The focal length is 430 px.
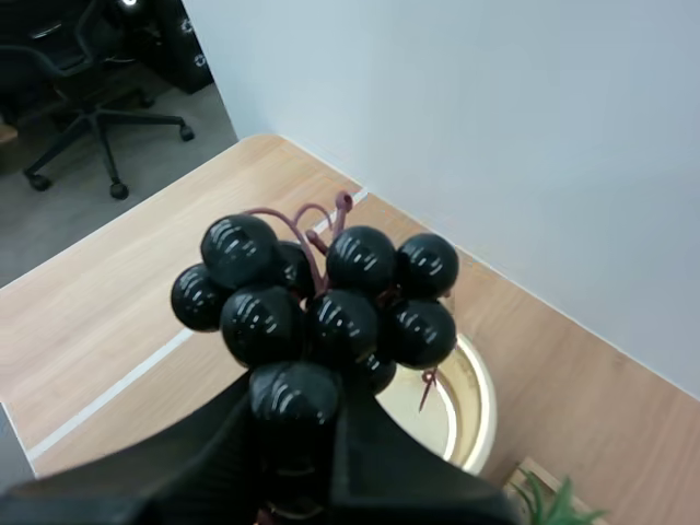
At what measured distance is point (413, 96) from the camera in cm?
40.3

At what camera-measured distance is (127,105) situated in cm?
185.6

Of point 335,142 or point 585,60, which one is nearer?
point 585,60

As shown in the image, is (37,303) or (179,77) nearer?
(37,303)

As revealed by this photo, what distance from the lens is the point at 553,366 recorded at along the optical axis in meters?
0.405

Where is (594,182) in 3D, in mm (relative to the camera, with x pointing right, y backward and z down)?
(183, -320, -63)

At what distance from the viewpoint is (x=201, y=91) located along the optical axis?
195.3 cm

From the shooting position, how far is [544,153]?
338mm

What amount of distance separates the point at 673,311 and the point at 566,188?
0.130 meters

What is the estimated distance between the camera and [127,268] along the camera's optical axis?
20.11 inches

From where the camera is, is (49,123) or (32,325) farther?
(49,123)

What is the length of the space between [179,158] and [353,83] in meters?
1.414

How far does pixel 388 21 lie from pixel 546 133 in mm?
168

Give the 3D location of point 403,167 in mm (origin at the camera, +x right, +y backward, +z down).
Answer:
(56, -484, -111)

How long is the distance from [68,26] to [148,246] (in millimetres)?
1287

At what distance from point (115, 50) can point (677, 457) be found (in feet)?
6.076

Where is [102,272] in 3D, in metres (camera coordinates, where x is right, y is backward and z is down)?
(-0.303, -0.509, 0.009)

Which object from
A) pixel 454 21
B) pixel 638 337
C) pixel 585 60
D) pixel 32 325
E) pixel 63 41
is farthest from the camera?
pixel 63 41

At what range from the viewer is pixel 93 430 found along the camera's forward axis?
39.5 centimetres

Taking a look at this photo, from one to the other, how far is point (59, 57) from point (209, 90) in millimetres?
658

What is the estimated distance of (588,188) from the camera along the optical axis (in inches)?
12.86

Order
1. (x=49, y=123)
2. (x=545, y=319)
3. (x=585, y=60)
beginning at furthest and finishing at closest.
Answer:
(x=49, y=123) > (x=545, y=319) > (x=585, y=60)

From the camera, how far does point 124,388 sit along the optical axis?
1.373ft
